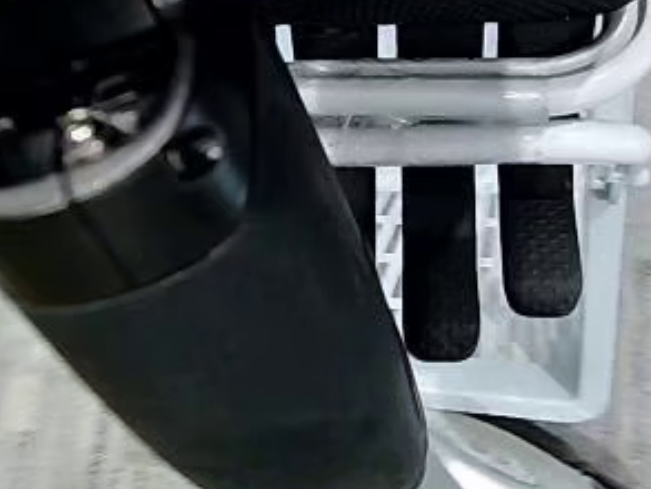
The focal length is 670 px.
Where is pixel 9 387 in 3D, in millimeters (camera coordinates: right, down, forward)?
(-298, 136, 674)

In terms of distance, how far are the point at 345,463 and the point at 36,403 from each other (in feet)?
2.170

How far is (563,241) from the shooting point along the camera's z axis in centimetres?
11.5

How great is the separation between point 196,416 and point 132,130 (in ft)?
0.093

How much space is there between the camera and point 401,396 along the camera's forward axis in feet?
0.254

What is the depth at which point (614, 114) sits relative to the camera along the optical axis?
11.5 cm

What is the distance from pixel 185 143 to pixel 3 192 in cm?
1.4

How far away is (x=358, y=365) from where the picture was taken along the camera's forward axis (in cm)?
7.1

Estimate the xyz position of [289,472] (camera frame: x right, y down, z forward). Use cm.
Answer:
(-0.4, 2.5, 7.4)

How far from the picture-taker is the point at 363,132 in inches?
4.57

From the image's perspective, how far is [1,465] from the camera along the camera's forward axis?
2.174 ft

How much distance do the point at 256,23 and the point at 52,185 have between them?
0.022m

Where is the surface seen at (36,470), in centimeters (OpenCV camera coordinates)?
(-26.6, 21.0, 65.6)

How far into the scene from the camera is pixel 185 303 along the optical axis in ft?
0.191

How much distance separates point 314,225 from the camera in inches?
2.44

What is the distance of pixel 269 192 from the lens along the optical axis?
58mm

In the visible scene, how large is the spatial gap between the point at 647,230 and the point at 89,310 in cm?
63.1
